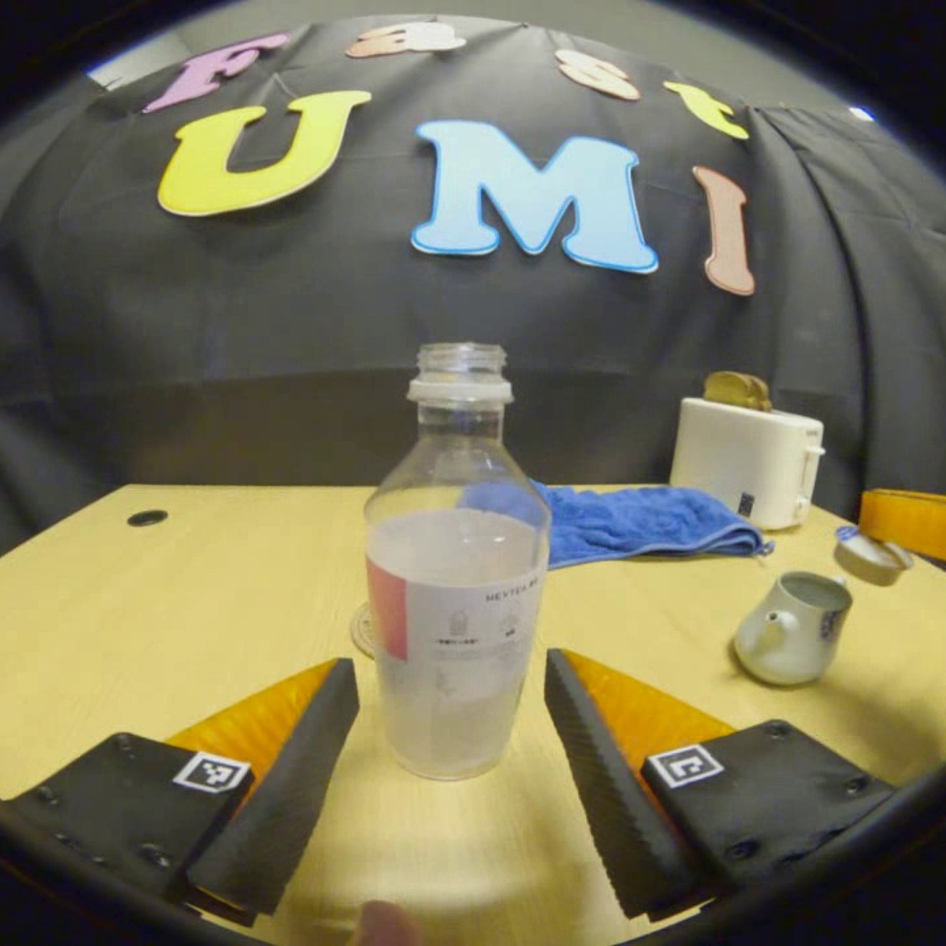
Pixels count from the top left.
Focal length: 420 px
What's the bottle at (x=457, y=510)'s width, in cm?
approx. 5.4 centimetres
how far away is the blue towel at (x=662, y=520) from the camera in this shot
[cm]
approx. 43.2 centimetres
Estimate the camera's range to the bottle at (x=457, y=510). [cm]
approx. 11.4 centimetres
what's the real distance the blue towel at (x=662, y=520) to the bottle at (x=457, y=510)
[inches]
approx. 16.0 inches
